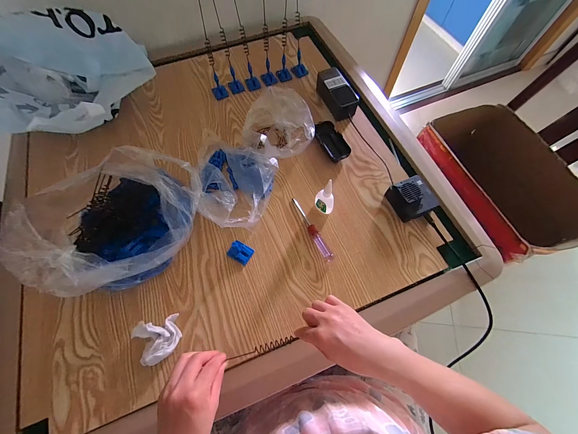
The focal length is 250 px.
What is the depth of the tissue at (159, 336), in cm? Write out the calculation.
Opposite edges: (132, 338), (178, 327)
True span parallel to the image plane ≈ 7.8 cm
Apparent span = √((178 - 132)² + (338 - 327)²) = 47 px
Distance from the camera = focal length × true span / apparent span = 250 × 7.8 / 47 = 41.5 cm
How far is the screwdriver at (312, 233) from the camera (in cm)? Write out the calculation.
Opposite edges: (292, 198), (330, 260)
True span parallel to the image plane ≈ 14.5 cm
Apparent span = √((330 - 292)² + (260 - 198)²) = 73 px
Distance from the camera = focal length × true span / apparent span = 250 × 14.5 / 73 = 49.7 cm
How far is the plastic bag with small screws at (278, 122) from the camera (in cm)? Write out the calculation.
Opposite edges: (242, 128), (314, 128)
True span parallel to the image plane ≈ 16.6 cm
Apparent span = 314 - 242 = 72 px
Distance from the camera = focal length × true span / apparent span = 250 × 16.6 / 72 = 57.6 cm
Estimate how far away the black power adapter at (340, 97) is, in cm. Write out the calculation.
Opposite edges: (321, 70), (352, 116)
True span parallel to the image plane ≈ 14.2 cm
Apparent span = √((352 - 321)² + (116 - 70)²) = 55 px
Distance from the camera = focal length × true span / apparent span = 250 × 14.2 / 55 = 64.5 cm
